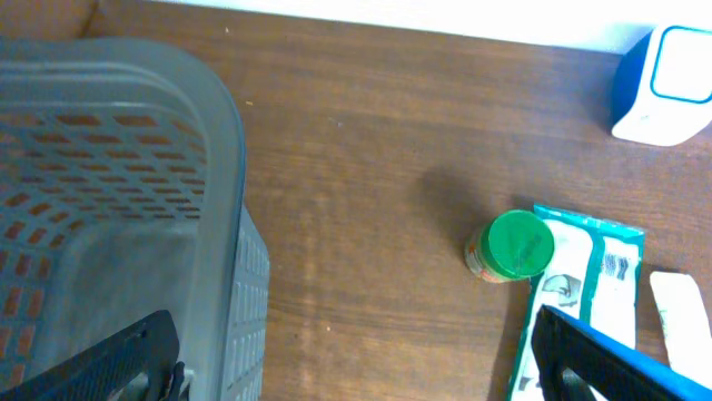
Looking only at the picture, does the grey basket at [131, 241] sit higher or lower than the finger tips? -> higher
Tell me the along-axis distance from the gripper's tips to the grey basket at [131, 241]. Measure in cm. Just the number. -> 28.0
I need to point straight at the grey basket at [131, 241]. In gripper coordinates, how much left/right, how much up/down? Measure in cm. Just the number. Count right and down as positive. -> [-26.0, 15.1]
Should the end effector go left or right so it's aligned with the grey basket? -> left
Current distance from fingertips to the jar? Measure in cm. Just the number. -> 30.0
